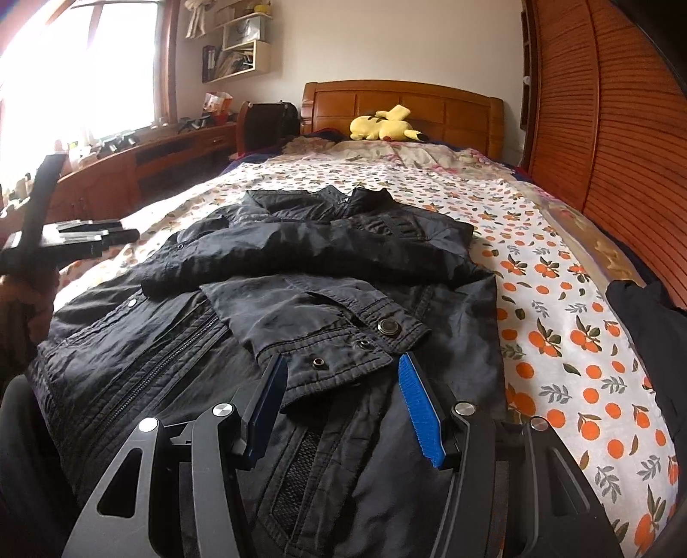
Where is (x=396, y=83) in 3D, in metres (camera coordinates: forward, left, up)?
(1.427, -0.374, 1.491)

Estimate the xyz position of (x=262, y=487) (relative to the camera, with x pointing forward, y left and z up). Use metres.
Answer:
(0.110, 0.045, -0.107)

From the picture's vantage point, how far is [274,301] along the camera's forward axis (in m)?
0.237

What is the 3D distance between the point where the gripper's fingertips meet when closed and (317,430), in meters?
0.054

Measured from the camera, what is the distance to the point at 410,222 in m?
0.448

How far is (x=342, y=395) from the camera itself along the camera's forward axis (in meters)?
0.163

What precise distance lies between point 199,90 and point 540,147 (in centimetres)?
254.7

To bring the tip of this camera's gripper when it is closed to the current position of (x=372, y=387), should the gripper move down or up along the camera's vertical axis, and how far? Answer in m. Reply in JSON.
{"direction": "down", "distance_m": 0.027}

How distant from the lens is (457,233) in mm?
381

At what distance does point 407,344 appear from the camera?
7.52 inches

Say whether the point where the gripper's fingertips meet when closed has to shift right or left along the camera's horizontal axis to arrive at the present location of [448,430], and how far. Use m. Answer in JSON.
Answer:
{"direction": "right", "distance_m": 0.031}

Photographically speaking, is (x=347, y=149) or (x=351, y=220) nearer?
(x=351, y=220)

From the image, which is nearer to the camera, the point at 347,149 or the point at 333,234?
the point at 333,234

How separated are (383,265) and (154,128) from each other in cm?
204.2

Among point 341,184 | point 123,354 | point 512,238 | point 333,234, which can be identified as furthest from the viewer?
point 341,184

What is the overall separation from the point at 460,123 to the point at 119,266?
1974mm

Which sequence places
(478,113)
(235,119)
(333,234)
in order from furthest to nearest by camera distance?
(235,119) > (478,113) > (333,234)

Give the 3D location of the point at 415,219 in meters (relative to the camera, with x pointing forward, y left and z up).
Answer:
(0.461, -0.130, 0.132)

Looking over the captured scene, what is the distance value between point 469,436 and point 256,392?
73 millimetres

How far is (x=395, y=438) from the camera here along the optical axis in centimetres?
13.3

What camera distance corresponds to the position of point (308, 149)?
1450mm

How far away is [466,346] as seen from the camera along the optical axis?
0.199 meters

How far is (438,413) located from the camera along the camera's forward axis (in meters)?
0.074

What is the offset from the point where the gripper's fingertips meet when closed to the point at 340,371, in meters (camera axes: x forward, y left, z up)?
(0.046, 0.004, -0.018)

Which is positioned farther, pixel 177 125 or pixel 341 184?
pixel 177 125

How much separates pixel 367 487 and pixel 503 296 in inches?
11.38

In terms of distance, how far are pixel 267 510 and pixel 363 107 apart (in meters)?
2.055
